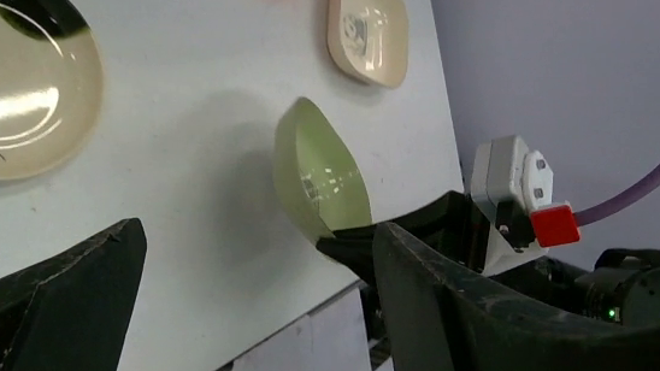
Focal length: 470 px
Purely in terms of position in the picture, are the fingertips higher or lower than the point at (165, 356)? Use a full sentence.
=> The fingertips are higher in the picture.
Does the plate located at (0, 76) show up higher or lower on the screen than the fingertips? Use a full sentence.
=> In the picture, the plate located at (0, 76) appears higher than the fingertips.
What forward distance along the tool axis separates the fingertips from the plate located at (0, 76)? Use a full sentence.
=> The forward offset of the plate located at (0, 76) from the gripper's fingertips along the approach axis is 18.0 centimeters.
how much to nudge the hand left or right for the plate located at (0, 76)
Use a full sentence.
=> Laterally, the plate located at (0, 76) lies away from the gripper tips by 18.8 centimeters to the left.
